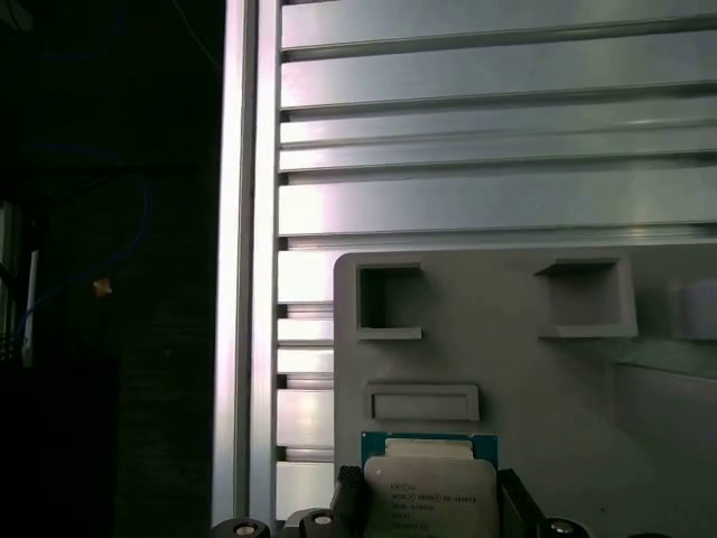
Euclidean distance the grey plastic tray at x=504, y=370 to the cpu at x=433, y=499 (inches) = 4.8
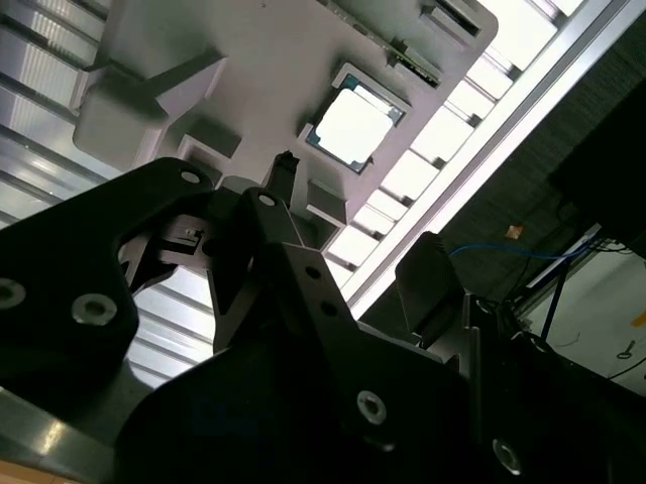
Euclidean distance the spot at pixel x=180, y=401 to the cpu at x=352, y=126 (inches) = 9.6
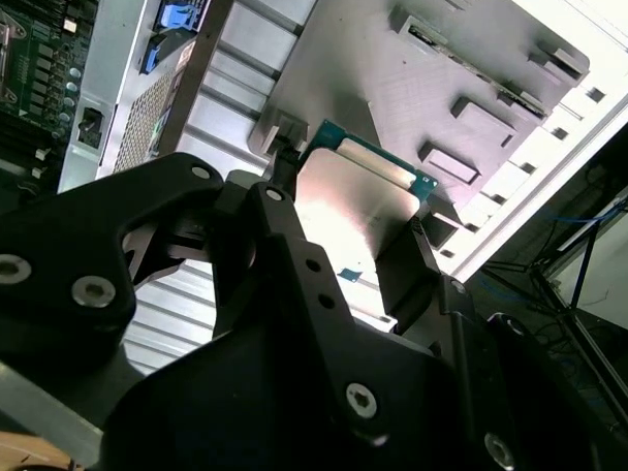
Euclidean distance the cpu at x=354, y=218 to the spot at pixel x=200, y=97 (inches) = 10.1
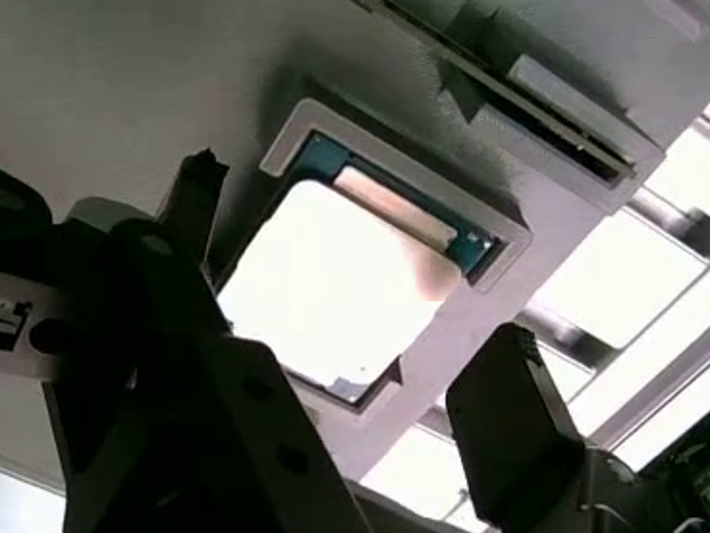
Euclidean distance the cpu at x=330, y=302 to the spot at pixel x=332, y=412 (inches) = 1.8
